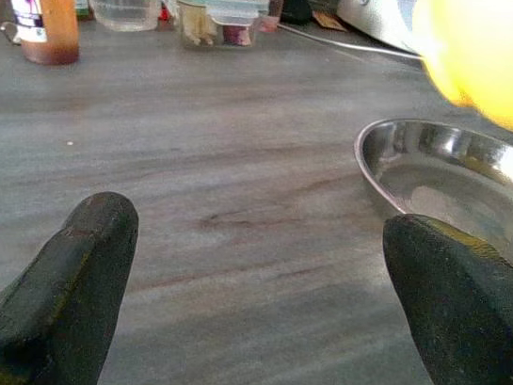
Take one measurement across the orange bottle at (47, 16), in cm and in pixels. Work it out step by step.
Real size: about 4.9 cm
Endpoints: (16, 20), (74, 13)
Apparent size = sqrt((74 - 16)^2 + (20 - 13)^2) = 58 px
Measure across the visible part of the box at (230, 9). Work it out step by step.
Real size: about 11.4 cm
Endpoints: (168, 9), (267, 9)
Apparent size = 267 - 168 = 99 px
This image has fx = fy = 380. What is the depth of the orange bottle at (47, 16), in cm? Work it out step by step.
Distance from the camera = focal length * real size / apparent size = 380 * 4.9 / 58 = 32.1 cm
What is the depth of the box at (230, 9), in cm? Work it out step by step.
Distance from the camera = focal length * real size / apparent size = 380 * 11.4 / 99 = 43.8 cm
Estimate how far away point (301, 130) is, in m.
0.314
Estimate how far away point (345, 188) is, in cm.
25.3
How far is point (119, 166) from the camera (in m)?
0.240
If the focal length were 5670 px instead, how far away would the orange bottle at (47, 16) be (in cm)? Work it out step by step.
Distance from the camera = focal length * real size / apparent size = 5670 * 4.9 / 58 = 479.0 cm
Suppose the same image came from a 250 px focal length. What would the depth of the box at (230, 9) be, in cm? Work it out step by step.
Distance from the camera = focal length * real size / apparent size = 250 * 11.4 / 99 = 28.8 cm
